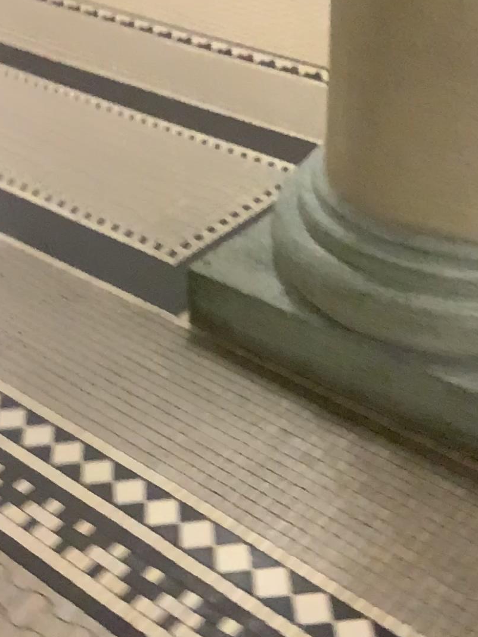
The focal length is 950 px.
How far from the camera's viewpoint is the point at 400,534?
126cm

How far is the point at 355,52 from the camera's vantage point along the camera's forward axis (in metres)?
1.32

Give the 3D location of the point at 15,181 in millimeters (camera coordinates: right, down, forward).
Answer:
(-492, -303, 2103)

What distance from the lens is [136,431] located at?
1433 millimetres

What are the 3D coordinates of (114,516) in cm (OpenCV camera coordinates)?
(-17, 26, 129)

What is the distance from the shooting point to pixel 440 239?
1.35 metres

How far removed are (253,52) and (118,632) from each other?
1975 millimetres

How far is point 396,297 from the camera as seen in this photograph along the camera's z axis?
54.0 inches

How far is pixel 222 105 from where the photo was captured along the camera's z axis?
243 cm

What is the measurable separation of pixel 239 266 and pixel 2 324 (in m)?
0.42

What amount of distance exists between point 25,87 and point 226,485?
5.27 feet

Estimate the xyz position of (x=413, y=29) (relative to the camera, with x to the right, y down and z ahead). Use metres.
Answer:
(0.23, -0.38, 1.21)

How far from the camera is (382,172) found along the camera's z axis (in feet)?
4.47

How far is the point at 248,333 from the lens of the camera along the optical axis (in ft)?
5.14

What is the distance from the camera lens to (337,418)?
1.45 metres
